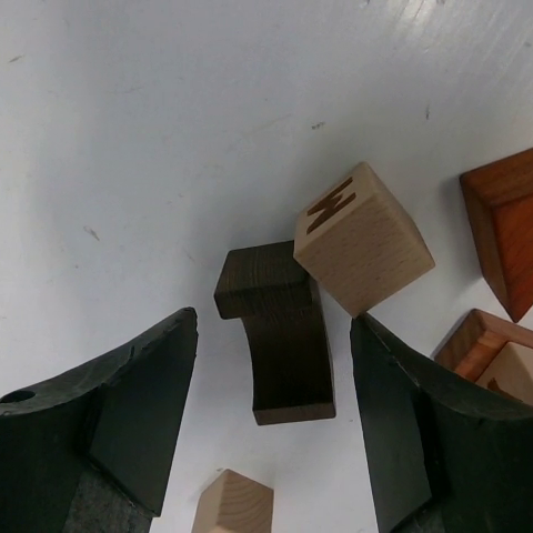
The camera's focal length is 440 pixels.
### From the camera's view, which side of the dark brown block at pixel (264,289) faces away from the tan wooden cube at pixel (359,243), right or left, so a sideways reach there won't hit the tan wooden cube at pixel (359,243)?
Left

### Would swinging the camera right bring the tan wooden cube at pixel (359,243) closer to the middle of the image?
Yes

